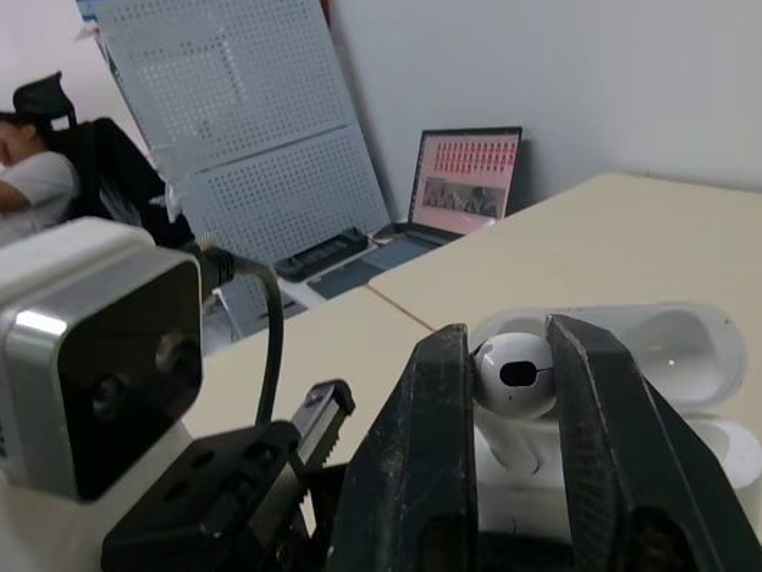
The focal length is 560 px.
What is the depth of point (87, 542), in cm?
11.2
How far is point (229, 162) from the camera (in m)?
1.158
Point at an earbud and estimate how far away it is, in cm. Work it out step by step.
Position in the image: (512, 360)
Opposite edges: (513, 333), (517, 416)
Apparent span = sqrt((517 - 513)**2 + (416 - 333)**2) = 83 px
True span ~ 1.4 cm
Depth = focal length * true span / apparent span = 560 * 1.4 / 83 = 9.4 cm
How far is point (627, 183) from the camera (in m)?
0.767
